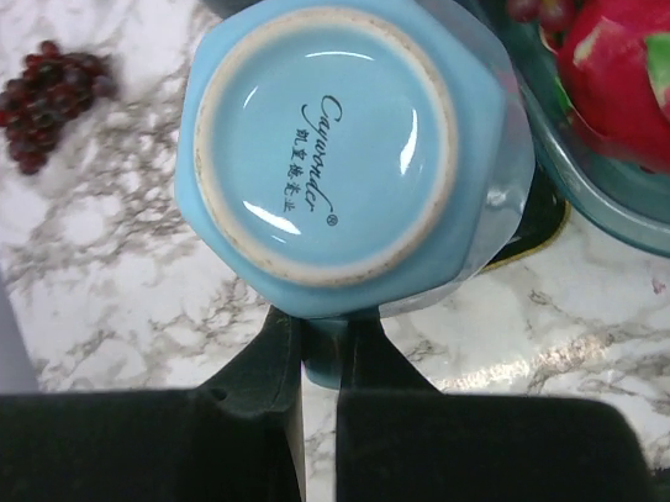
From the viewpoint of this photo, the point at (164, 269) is 0.495 m away.
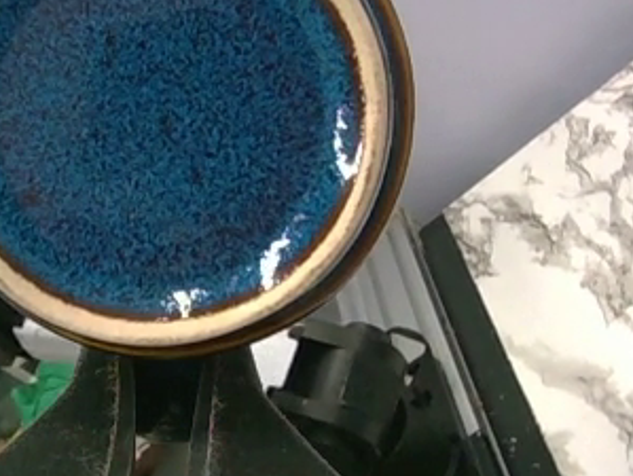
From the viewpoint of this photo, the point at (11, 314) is 0.571 m away.
